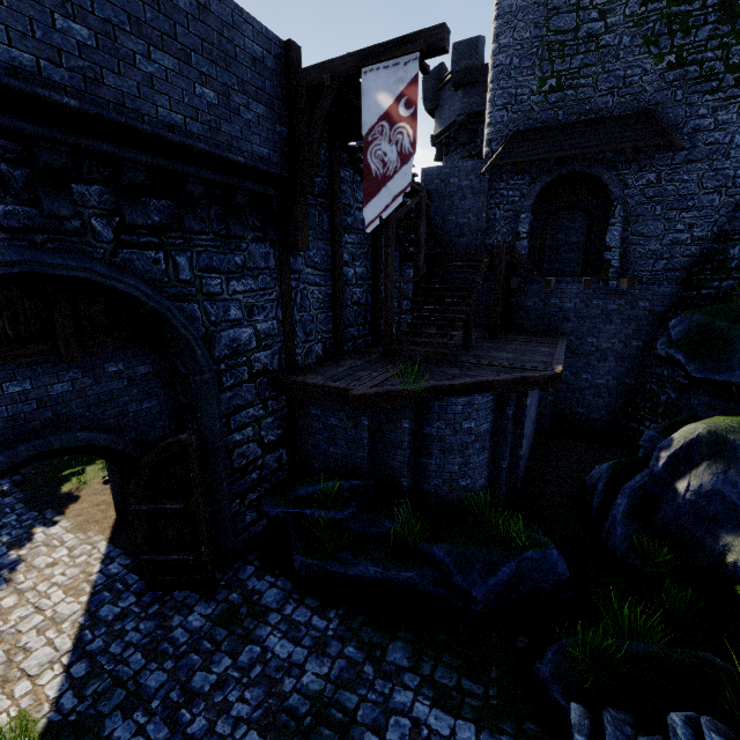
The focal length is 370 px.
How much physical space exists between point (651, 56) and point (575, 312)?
863cm

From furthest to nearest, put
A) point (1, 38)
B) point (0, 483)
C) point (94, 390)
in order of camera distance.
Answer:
point (0, 483) > point (94, 390) > point (1, 38)

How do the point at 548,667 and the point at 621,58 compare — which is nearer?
the point at 548,667

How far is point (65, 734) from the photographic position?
5.35m

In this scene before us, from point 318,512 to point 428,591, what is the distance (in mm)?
2713

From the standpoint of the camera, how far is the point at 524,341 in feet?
44.3

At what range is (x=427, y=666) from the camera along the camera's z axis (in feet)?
19.1

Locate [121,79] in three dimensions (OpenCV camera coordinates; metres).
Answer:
(-3.37, -3.95, 5.02)

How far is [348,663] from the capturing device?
5.99 meters

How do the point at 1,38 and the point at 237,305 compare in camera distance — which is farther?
the point at 237,305

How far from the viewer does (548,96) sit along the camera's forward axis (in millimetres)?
13883

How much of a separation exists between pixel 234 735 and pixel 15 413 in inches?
221

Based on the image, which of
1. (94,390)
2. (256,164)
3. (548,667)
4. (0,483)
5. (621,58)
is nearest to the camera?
(548,667)

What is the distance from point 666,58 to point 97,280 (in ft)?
58.2

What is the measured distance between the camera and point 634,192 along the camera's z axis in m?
13.3

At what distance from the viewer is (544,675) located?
5383 mm

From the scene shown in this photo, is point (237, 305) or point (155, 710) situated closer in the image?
point (155, 710)

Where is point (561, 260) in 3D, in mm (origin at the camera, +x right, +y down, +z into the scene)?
(10303, -5883, 19922)

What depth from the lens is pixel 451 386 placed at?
27.6 ft

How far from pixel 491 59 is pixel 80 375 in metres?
17.8

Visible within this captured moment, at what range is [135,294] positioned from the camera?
5.75m

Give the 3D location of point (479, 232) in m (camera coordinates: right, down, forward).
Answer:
(4.72, -5.92, 15.98)

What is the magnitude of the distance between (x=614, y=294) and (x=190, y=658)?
16691 mm
